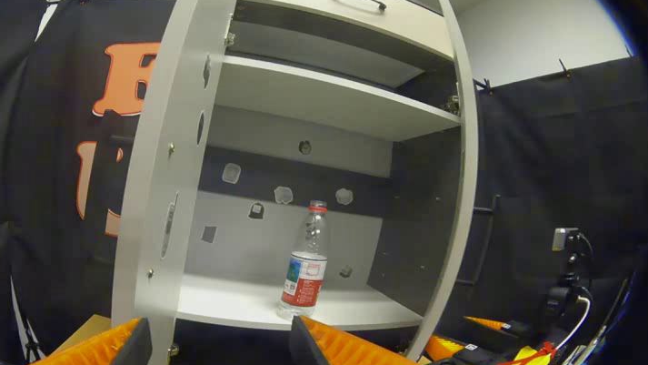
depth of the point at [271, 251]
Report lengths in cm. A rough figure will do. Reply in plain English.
The camera sees the point at [271, 251] at a depth of 65cm.
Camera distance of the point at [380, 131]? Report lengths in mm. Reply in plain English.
From where the picture was taken, the point at [380, 131] is about 690mm away.
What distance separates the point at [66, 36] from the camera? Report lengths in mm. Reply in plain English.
Seen from the camera, the point at [66, 36] lies at a depth of 549mm.
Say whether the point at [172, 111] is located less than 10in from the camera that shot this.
Yes.
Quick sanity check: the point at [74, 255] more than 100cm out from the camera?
No.
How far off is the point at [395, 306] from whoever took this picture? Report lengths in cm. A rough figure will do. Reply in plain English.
The camera is separated from the point at [395, 306] by 57cm.
